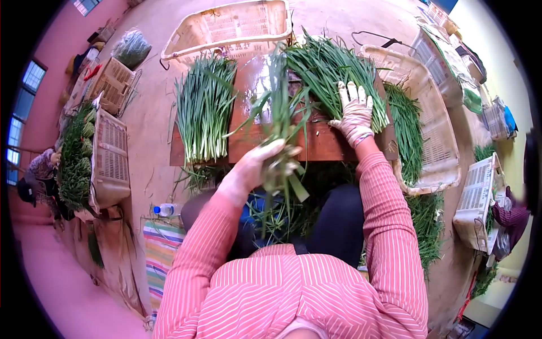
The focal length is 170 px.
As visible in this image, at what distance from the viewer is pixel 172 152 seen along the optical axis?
21.56 inches

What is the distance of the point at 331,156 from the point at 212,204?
0.339 meters

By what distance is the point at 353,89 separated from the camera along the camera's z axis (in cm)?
39.9

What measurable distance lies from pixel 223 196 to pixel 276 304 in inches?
8.28

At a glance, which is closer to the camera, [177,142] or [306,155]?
[306,155]

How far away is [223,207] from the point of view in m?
0.308

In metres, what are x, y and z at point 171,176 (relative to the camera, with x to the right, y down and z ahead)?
(-0.598, 0.026, 0.897)

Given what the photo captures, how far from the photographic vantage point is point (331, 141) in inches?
18.73

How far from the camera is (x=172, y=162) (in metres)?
0.551

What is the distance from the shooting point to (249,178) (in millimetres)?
326

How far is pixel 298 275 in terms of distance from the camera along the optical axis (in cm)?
22.3

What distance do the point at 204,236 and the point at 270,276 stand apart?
0.467ft

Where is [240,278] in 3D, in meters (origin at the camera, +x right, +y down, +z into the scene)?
(-0.047, 0.156, 0.218)

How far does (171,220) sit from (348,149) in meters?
0.963

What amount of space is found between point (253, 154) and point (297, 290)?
24.8 centimetres

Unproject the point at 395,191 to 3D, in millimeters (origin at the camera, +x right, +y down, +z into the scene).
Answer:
(234, 37, 271)

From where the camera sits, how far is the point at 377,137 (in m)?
0.468

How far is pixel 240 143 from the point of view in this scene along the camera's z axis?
49.8cm

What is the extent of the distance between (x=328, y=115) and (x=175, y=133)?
20.94 inches
